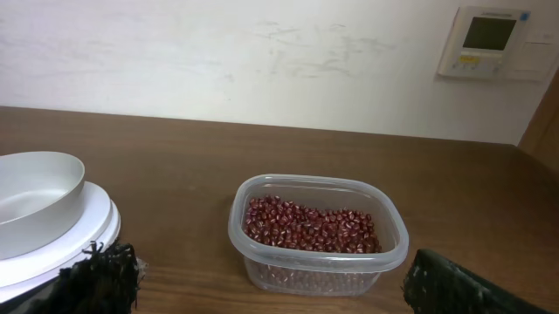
Question: How far forward until the jaws are level with the bowl @ <41, 174>? Reply in plain English.
Answer: About 0.193 m along the axis.

Question: Give me the side offset to the bowl @ <41, 174>, measured from the fingertips. Reply in plain English.
Answer: 0.255 m left, more or less.

